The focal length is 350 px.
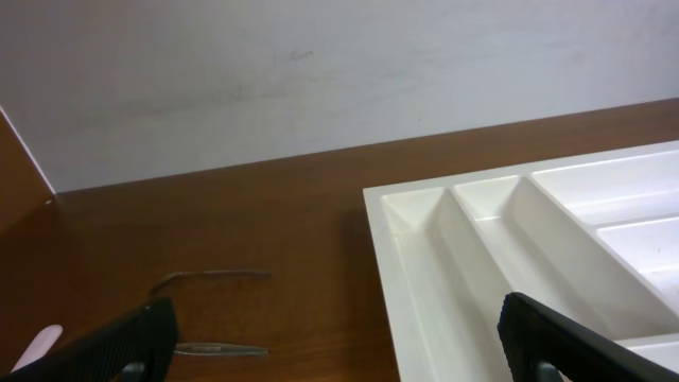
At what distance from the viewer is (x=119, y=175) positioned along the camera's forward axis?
0.633 metres

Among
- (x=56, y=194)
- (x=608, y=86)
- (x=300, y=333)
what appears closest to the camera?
(x=300, y=333)

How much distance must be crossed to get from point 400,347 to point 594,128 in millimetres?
527

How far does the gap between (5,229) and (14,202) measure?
5.0 cm

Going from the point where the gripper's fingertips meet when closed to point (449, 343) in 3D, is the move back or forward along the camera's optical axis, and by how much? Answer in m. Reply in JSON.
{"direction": "forward", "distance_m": 0.184}

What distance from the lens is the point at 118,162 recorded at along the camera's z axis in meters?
0.621

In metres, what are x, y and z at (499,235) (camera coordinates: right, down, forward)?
(0.173, 0.047, 0.377)

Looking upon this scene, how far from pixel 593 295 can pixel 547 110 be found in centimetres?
42.4

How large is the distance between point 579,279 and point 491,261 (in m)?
0.087

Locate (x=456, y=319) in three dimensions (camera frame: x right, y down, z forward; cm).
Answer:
(9.9, 11.0, 29.6)

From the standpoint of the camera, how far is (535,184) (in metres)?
0.358

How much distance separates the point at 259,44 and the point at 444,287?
1.460 ft

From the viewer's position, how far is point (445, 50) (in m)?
0.552

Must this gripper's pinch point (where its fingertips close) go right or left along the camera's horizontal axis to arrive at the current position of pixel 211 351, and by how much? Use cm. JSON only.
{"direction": "left", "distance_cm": 11.3}

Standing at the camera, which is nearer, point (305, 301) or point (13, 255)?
point (305, 301)

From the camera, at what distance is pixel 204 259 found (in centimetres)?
41.1

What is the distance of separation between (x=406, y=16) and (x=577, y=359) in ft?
1.816

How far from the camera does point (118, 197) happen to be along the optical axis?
594 millimetres

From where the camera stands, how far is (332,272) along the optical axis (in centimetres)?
36.2

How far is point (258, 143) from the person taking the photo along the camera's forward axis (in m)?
0.614

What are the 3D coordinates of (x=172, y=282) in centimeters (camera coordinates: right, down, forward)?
(-18.9, 10.2, 38.4)

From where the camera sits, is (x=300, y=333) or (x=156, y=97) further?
(x=156, y=97)

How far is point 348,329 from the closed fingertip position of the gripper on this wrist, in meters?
0.222

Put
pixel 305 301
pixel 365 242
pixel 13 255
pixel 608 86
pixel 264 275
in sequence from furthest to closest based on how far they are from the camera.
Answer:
pixel 608 86 > pixel 13 255 > pixel 365 242 > pixel 264 275 > pixel 305 301

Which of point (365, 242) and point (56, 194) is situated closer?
point (365, 242)

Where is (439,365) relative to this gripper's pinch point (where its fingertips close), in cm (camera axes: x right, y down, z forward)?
(7.7, 10.0, 16.9)

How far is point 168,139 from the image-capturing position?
60.4 centimetres
